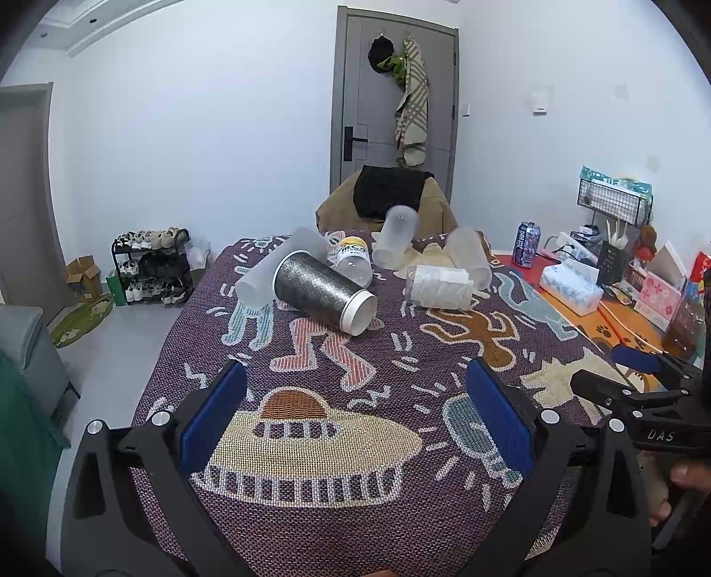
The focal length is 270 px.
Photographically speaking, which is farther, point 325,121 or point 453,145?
point 453,145

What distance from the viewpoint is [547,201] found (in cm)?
98.8

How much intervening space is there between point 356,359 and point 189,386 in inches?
8.02

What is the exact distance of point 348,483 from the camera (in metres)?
0.185

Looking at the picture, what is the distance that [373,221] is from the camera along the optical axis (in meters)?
1.143

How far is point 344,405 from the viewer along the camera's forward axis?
10.27 inches

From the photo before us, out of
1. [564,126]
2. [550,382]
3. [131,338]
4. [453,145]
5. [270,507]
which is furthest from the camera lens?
[453,145]

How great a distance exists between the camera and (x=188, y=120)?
51.59 inches

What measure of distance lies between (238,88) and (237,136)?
34.8cm

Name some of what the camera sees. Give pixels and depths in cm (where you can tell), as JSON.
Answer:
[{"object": "brown coat", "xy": [337, 210], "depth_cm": 115.1}, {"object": "clear ribbed cup", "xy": [440, 286]}, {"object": "patterned tablecloth", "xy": [356, 511], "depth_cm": 16.2}, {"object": "shoe rack", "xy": [151, 266], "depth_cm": 153.4}, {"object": "yellow-labelled clear cup", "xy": [353, 260]}]

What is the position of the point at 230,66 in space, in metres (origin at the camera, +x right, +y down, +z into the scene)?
(-0.812, -1.416, 1.206)

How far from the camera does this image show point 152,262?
1529 mm

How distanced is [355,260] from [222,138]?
1.589 meters

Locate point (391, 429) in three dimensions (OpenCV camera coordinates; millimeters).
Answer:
(34, 141, 237)

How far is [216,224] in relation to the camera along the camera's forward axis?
1698mm

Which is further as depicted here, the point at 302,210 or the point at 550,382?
the point at 302,210

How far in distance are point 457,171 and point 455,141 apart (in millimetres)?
233

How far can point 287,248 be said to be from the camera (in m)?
0.463
